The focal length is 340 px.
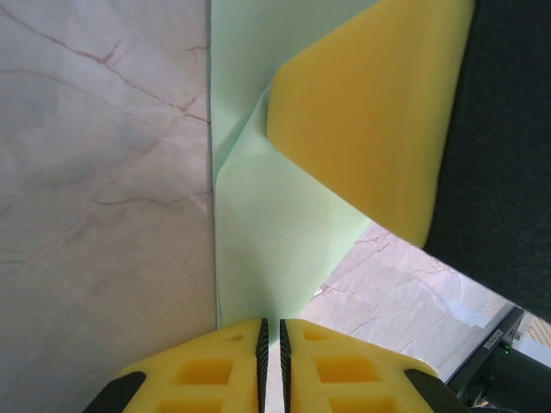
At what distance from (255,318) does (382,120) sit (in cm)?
6.0

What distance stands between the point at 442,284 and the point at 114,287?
0.183m

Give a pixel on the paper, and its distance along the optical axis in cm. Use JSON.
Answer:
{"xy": [258, 215], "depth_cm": 7.9}

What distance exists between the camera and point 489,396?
0.337 meters

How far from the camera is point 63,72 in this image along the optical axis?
0.047 m

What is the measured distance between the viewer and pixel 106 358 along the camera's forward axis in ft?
0.216

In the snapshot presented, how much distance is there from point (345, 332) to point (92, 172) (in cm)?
11.0

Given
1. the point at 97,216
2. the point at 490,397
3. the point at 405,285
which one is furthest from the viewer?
the point at 490,397

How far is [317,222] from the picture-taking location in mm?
94

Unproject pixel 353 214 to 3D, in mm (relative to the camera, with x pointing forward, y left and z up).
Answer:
(103, -25, -2)

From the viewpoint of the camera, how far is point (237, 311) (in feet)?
0.277

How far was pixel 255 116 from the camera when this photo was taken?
2.78 inches

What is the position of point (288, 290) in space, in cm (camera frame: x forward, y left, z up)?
(9.5, -0.5, -2.3)

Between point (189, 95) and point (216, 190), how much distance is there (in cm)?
2.0

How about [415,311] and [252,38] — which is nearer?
[252,38]

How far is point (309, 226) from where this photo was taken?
3.64 inches

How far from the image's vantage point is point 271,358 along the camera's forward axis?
0.103 metres

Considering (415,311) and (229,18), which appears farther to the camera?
(415,311)
